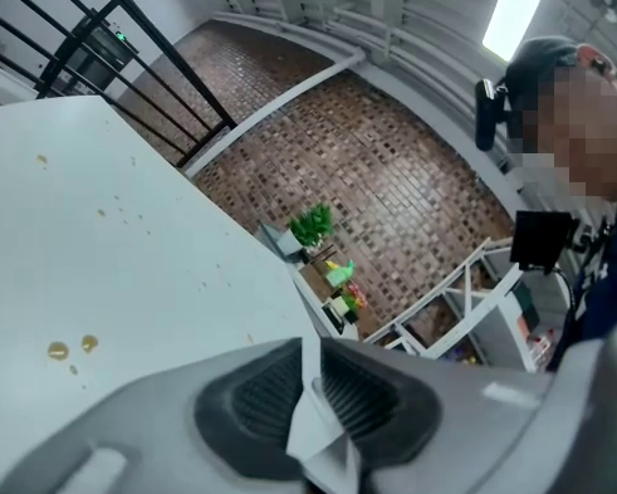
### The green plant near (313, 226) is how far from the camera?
0.80 metres

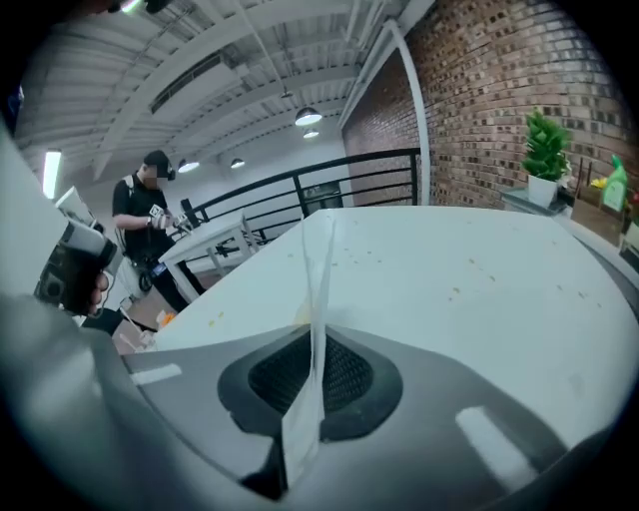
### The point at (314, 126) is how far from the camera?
4.99 metres

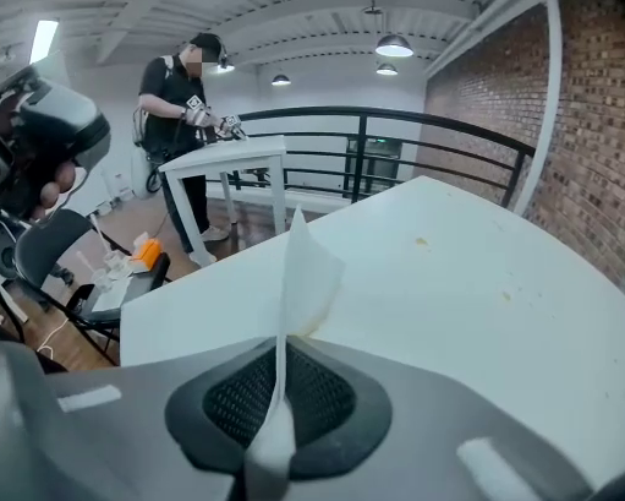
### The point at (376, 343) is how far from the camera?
0.11 metres

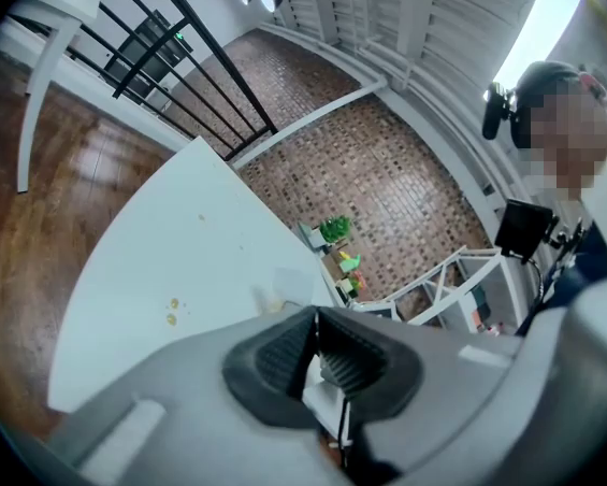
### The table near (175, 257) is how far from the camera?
0.19 metres

